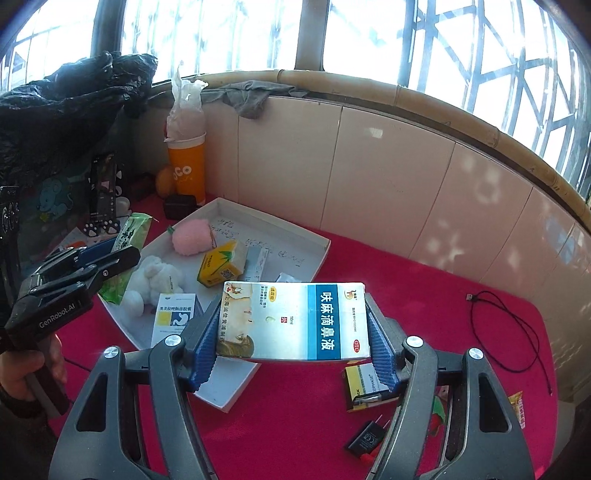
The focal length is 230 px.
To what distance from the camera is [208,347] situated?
79mm

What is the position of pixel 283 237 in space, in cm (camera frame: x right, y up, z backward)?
(-1.6, 0.8, -42.2)

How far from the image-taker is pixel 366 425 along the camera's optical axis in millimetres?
176

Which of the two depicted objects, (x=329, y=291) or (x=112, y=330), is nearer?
(x=329, y=291)

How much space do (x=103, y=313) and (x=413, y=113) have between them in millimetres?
609

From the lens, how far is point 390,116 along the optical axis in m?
0.310

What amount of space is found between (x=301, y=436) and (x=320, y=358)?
0.191 meters

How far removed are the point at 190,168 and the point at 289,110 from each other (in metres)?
0.223

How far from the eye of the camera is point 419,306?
33.1cm

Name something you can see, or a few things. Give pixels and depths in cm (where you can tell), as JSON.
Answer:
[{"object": "white plush toy", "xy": [155, 281], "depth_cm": 26.3}, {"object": "stand", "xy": [109, 227], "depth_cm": 36.1}, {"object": "orange fruit", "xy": [164, 181], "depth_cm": 45.4}, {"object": "black charger plug", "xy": [366, 439]}, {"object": "black cable", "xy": [471, 319]}, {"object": "yellow box", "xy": [222, 264], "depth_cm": 29.7}]

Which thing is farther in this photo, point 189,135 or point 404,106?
point 189,135

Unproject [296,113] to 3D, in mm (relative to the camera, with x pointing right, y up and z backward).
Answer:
(7, 224, -354)

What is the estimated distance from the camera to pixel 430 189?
0.337 m

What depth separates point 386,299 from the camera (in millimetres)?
342

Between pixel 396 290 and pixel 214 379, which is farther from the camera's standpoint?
pixel 396 290

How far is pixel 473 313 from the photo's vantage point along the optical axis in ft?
1.029

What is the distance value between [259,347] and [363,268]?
1.116 ft

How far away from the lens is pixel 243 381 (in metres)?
0.195
